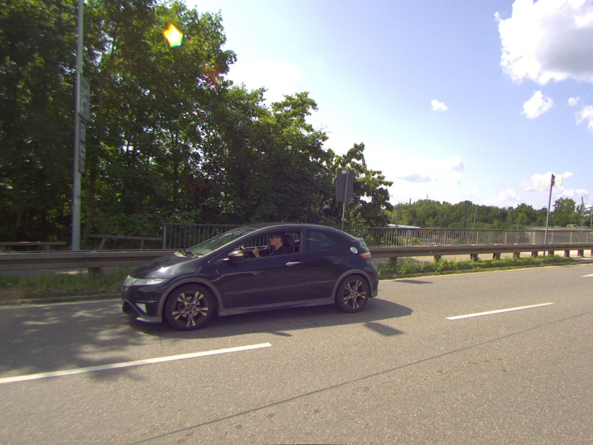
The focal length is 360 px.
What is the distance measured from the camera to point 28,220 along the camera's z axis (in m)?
14.3

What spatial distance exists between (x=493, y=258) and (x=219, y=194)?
1022 cm

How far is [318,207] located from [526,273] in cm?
993

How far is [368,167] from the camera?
19.9 metres

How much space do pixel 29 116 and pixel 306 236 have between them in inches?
380

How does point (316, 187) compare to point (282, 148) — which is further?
point (316, 187)

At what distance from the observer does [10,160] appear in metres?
10.9

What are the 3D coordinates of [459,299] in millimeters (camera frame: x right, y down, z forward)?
(3182, 1441, 6987)

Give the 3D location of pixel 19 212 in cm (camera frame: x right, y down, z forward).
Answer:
(-903, -32, 1231)

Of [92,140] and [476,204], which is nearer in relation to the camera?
[92,140]

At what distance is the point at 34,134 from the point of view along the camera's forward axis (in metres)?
10.0

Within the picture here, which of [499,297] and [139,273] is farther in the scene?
[139,273]

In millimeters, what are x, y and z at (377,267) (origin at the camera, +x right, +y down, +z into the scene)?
(1410, 741, 6262)

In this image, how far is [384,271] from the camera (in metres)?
6.38

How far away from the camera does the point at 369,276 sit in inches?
243

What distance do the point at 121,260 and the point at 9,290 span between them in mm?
1833

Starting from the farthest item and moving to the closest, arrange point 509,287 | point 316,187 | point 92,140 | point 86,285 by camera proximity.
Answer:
point 316,187, point 92,140, point 509,287, point 86,285

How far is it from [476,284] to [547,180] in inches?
376

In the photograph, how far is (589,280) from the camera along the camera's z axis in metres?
9.70

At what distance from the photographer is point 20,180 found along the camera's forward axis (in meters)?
11.0

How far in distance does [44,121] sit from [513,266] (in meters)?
15.7

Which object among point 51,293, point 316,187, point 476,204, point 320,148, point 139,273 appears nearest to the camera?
point 51,293

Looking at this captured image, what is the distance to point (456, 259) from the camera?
12087 mm
